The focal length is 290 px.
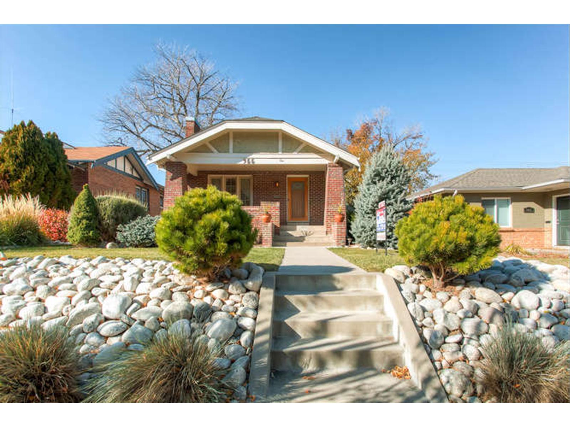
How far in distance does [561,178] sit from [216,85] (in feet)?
72.8

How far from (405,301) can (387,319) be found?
1.34 ft

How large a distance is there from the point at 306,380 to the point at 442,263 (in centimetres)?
231

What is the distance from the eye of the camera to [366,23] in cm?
291

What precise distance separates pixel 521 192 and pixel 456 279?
40.4ft

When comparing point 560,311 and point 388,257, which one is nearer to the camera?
point 560,311

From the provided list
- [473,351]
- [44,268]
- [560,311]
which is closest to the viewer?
[473,351]

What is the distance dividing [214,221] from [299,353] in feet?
5.75

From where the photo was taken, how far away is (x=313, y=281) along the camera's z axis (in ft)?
13.8

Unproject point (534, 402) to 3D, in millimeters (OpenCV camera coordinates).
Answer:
(2150, 1628, 2533)

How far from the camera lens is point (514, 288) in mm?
4137

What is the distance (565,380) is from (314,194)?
10589mm

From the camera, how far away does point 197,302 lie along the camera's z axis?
350cm

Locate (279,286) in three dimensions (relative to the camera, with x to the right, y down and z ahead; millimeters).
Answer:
(-73, 1041, 4180)

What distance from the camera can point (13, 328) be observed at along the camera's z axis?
9.37 ft

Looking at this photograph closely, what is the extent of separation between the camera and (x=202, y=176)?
1308cm

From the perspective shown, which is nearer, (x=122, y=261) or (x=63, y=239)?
(x=122, y=261)

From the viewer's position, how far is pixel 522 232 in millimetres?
13016

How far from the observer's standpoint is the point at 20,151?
11.3 metres

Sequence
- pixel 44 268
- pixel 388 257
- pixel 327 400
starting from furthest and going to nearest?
pixel 388 257 → pixel 44 268 → pixel 327 400

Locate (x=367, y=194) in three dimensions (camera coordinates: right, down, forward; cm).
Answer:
(274, -62, 974)

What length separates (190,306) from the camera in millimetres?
3387
